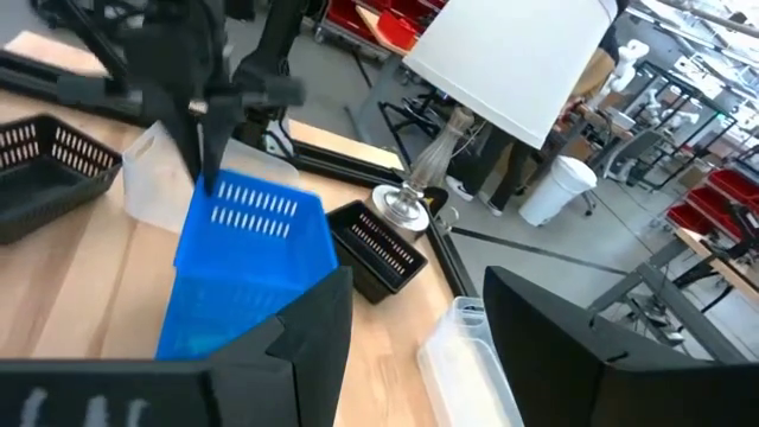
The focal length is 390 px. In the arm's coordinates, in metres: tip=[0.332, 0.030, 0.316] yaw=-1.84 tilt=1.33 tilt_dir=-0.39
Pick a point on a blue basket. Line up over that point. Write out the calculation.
Blue basket: pixel (256, 249)
Spot straight below the gripper: below the image
Offset right in the image ≈ -0.050 m
Offset up in the image ≈ 0.214 m
Image right, in the arm's axes = (cos(yaw), sin(yaw)) = (cos(-1.84), sin(-1.84)) = (-0.266, -0.964)
Image up, in the arm's axes = (-sin(yaw), cos(yaw)) = (0.964, -0.266)
Move = offset right · image right + offset up · image up = -0.050 · (-0.266, -0.964) + 0.214 · (0.964, -0.266) = (0.220, -0.009) m
Goal = tip + move = (0.332, 0.030) + (0.220, -0.009) = (0.552, 0.021) m
Length of the move = √(0.220² + (-0.009)²) = 0.220 m
Lined up before moving (within 0.02 m)? 0.220 ≥ 0.02, so no
